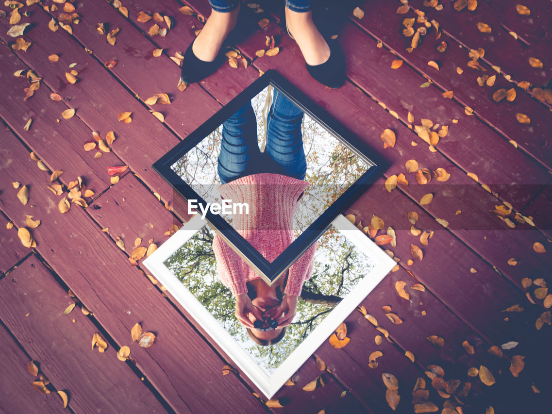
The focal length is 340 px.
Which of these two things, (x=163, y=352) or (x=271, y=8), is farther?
(x=271, y=8)

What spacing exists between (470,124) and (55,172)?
159 centimetres

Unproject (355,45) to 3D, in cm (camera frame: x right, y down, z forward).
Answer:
(32, -66, 138)

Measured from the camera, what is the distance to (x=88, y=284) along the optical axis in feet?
3.89

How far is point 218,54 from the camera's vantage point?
1.33 metres

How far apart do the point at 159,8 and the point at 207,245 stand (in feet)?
3.38

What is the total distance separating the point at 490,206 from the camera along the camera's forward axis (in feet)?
4.05

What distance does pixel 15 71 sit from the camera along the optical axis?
4.41 ft

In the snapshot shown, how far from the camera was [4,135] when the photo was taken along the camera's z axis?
129cm

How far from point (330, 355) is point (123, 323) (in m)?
0.72

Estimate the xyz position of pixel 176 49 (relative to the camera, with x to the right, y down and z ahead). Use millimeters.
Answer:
(-407, -643, 1362)

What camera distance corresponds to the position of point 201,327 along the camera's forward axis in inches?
46.0

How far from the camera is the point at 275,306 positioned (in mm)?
1158

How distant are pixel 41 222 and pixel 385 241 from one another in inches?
49.5

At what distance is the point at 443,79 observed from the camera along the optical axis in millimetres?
1348

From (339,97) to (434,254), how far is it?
2.25 feet

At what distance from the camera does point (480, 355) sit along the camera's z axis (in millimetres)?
1138

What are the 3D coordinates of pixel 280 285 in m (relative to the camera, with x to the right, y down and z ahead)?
(0.02, 0.27, 1.16)

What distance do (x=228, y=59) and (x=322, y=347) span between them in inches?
45.0

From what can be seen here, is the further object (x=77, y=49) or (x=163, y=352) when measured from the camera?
(x=77, y=49)

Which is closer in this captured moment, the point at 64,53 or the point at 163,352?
the point at 163,352
